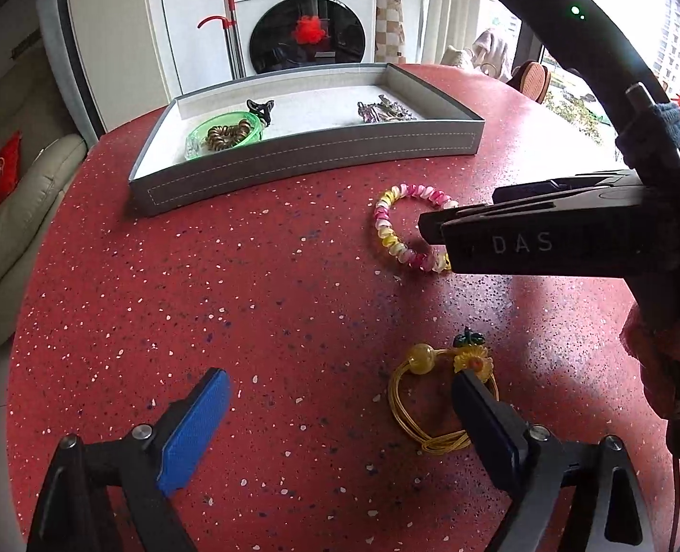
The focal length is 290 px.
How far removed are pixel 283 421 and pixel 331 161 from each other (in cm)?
17.4

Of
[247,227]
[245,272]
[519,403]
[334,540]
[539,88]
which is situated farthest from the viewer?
[539,88]

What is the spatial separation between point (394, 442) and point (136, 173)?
0.238 meters

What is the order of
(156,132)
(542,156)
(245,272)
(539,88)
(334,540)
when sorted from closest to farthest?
(334,540), (245,272), (156,132), (542,156), (539,88)

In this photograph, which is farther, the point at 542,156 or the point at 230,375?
the point at 542,156

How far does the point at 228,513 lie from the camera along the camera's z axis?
0.085 m

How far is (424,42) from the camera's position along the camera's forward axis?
970 millimetres

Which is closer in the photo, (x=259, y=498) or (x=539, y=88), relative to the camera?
(x=259, y=498)

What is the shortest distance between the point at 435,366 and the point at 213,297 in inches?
4.62

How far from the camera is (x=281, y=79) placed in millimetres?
309

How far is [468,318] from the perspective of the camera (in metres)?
0.139

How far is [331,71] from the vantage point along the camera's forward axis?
0.316m

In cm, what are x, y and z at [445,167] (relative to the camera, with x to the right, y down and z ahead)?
(8.6, -8.9, 21.8)

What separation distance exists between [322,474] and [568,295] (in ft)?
0.570

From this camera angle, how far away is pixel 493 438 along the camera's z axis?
7.1 centimetres

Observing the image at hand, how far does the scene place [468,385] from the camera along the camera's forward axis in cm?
9.5

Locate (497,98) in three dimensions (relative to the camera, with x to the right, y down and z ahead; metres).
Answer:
(0.254, -0.292, 0.363)

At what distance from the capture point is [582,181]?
4.34 inches

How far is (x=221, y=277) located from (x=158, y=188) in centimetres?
9.1

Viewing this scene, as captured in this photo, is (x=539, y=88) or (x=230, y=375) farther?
(x=539, y=88)

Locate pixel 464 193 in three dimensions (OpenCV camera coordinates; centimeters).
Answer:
(9.2, -6.2, 19.9)

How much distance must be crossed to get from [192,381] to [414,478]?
10.8cm

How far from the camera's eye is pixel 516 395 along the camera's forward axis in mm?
113
